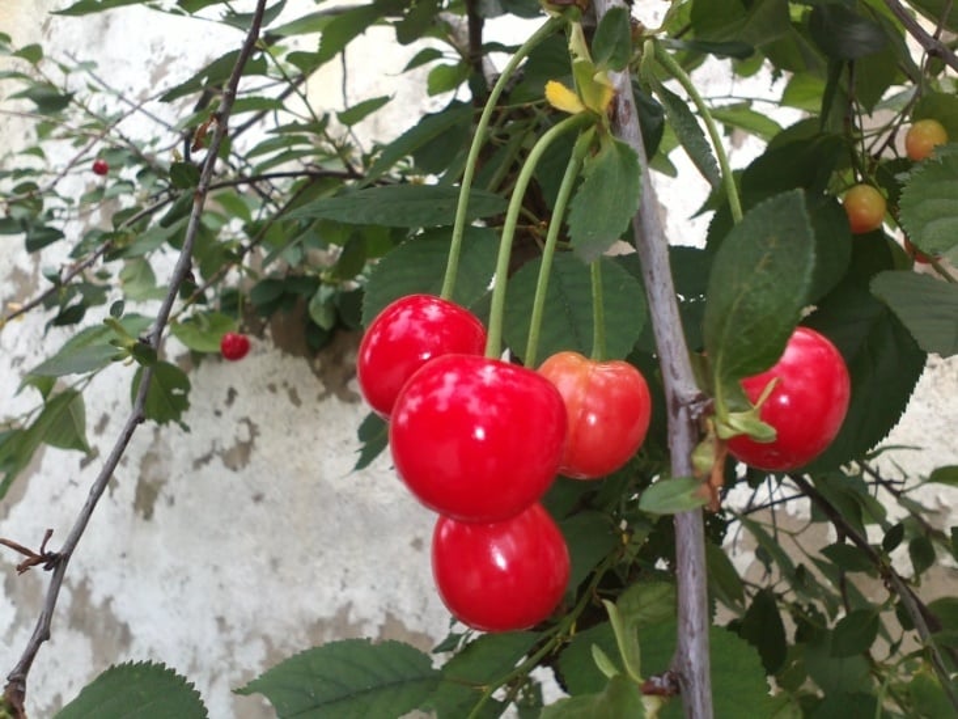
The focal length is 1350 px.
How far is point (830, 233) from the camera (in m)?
0.248
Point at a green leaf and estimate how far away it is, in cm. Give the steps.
Location: (868, 354)
Edges: (865, 236), (868, 448)
Span in the image = sqrt((868 - 865)^2 + (448 - 236)^2) = 212 px
Physical span ≈ 3.9 cm
Depth = focal length * physical span / span in the image = 1350 * 3.9 / 212 = 24.8 cm
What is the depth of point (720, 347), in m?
0.143
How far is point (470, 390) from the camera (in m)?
0.158
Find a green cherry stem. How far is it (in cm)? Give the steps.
Location: (479, 144)
Edges: (440, 294), (555, 16)
Span in the image = sqrt((555 - 440)^2 + (294 - 16)^2) = 301 px
Physical span ≈ 4.3 cm
Depth = focal length * physical span / span in the image = 1350 * 4.3 / 301 = 19.3 cm
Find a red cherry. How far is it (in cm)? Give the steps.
Location: (477, 436)
Edges: (390, 428), (563, 444)
Span in the image = sqrt((563 - 390)^2 + (444 - 428)^2) = 174 px
Physical span ≈ 2.0 cm
Depth = focal length * physical span / span in the image = 1350 * 2.0 / 174 = 15.5 cm
